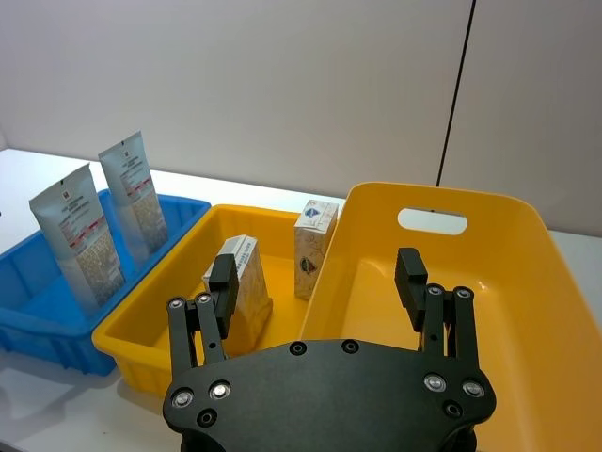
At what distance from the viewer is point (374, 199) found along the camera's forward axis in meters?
0.45

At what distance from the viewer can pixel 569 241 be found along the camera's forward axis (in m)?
0.54

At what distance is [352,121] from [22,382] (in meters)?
0.51

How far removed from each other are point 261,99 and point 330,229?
0.977 ft

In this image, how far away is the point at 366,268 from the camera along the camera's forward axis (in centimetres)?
48.5

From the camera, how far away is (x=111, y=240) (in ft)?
1.20

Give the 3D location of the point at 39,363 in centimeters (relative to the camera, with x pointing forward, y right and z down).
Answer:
(36.3, -26.1, 13.8)

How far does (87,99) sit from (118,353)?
0.56 metres

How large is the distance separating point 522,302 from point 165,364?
34.3 centimetres

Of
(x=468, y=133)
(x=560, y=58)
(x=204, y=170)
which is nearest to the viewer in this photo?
(x=560, y=58)

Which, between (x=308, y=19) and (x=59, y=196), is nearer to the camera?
(x=59, y=196)

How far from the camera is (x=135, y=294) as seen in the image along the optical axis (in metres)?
0.35

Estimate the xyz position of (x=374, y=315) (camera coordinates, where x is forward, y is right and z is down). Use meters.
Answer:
(0.419, 0.082, 0.103)

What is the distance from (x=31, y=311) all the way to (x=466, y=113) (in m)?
0.60

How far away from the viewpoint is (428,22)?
47.1 centimetres

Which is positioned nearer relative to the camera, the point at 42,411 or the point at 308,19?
the point at 42,411

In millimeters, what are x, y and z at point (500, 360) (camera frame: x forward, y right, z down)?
(369, 199, 136)

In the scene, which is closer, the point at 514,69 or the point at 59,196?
the point at 59,196

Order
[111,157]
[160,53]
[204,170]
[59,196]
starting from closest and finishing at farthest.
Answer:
[59,196] → [111,157] → [160,53] → [204,170]

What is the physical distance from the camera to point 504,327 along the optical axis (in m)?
0.40

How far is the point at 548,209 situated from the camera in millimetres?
546

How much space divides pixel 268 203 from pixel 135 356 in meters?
0.38

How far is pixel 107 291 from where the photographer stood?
0.36 metres
